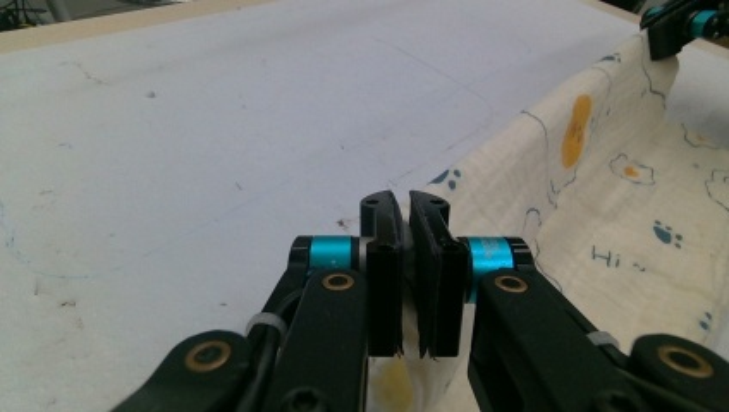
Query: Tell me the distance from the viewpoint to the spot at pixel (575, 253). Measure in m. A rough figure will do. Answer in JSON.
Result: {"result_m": 0.19}
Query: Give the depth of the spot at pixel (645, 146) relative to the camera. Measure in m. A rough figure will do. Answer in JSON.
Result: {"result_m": 0.26}
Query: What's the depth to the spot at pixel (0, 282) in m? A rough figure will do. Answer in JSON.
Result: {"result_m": 0.14}
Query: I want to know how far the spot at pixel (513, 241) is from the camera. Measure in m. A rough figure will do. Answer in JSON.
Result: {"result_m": 0.08}
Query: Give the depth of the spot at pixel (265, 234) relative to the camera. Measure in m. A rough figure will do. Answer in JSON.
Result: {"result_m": 0.18}
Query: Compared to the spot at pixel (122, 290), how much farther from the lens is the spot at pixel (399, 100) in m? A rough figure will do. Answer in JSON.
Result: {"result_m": 0.12}
